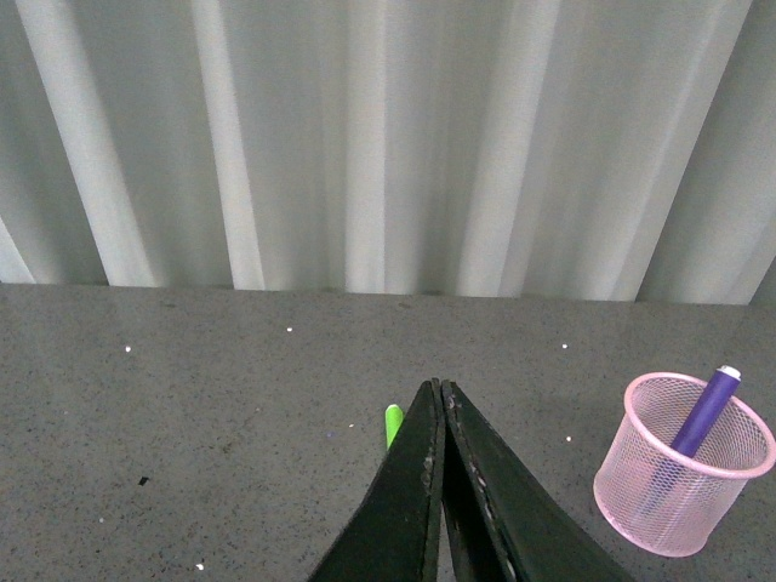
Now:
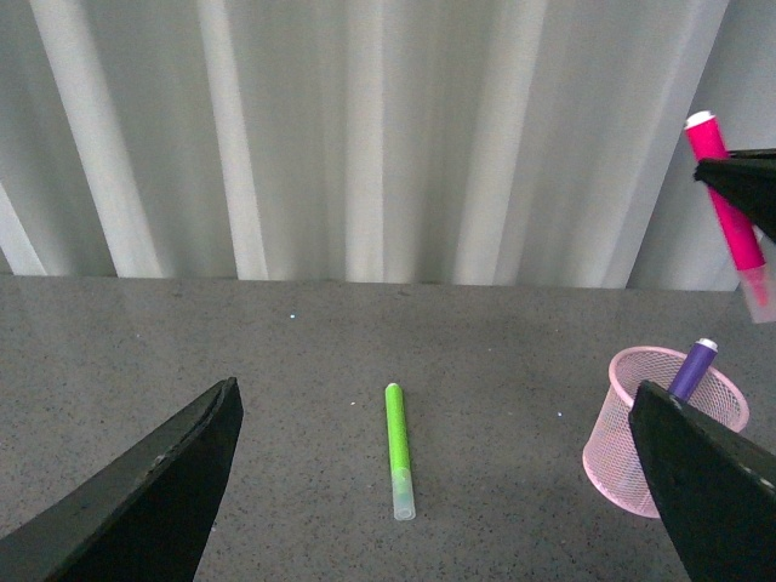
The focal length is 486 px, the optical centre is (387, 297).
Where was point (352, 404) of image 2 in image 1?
[350, 426]
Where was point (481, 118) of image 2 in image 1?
[488, 124]
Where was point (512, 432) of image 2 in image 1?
[519, 458]
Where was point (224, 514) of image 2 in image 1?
[213, 550]
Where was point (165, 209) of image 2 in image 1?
[158, 216]
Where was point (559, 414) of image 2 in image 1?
[568, 438]
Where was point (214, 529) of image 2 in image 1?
[201, 567]
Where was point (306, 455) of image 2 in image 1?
[301, 483]
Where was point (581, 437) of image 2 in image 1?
[591, 464]
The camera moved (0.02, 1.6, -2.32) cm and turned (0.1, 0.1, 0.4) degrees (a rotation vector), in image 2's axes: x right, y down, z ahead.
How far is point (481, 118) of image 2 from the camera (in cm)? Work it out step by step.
Match in image 1: (488, 124)
Lens distortion: small
With the camera's turn undone = (488, 124) rotated by (-0.1, -0.1, -0.4) degrees = (486, 124)
Shift in y = 124 - 118 = 6 px, too small to triangulate
Estimated depth ≈ 54.3 cm
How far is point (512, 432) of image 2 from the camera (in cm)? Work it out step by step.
Match in image 1: (519, 458)
Lens distortion: small
With the camera's turn undone = (519, 458) rotated by (-0.1, -0.1, -0.4) degrees = (519, 458)
Shift in y = 458 - 432 = 26 px
Pixels from centre = 458 - 297 = 161 px
Depth = (focal length * move down - pixels from centre * move ahead) / shift = (486 * 1.6 - 161 * (-2.32)) / 26 = (777.6 - (-373.52)) / 26 = 1151.12 / 26 = 44.3 cm
